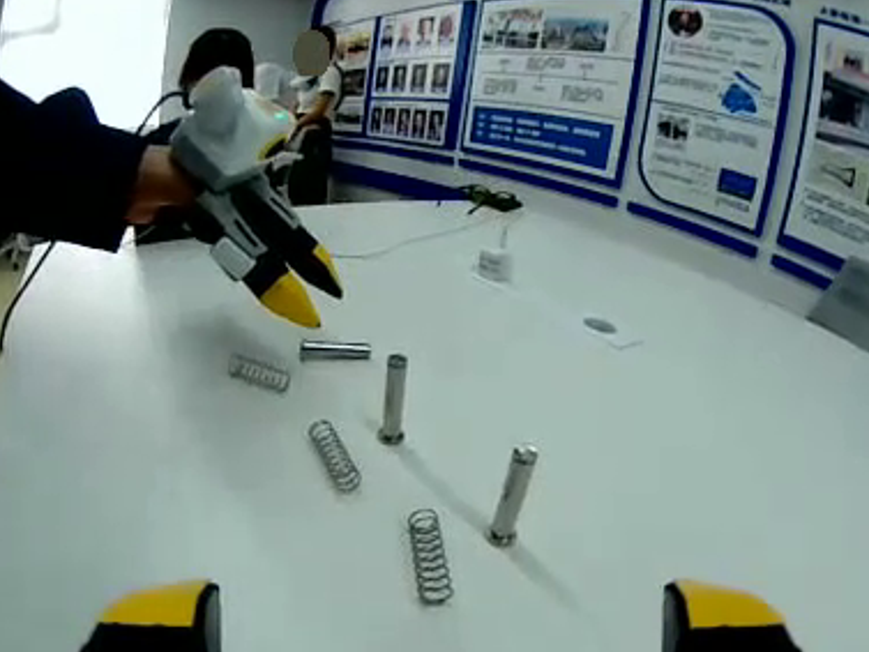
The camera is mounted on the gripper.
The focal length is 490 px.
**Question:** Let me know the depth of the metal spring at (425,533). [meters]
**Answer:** The image puts the metal spring at (425,533) at a depth of 0.228 m.

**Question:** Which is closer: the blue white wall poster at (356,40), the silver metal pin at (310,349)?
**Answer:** Of the silver metal pin at (310,349) and the blue white wall poster at (356,40), the one nearer the lens is the silver metal pin.

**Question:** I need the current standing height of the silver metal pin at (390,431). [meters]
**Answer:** The silver metal pin at (390,431) rises 0.055 m from the table.

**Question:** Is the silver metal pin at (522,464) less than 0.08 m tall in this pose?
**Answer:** yes

